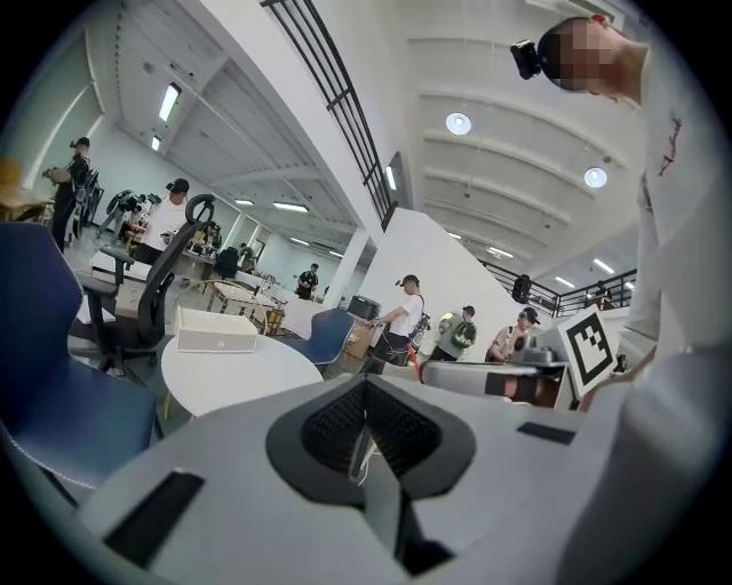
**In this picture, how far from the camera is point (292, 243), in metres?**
The depth is 5.682m.

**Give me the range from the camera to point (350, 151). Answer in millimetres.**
2311mm.

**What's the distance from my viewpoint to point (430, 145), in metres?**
Approximately 3.975m.

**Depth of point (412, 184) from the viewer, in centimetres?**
Maybe 451.4cm.

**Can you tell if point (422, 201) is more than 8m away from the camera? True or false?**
False.

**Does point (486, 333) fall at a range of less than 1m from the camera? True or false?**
False.

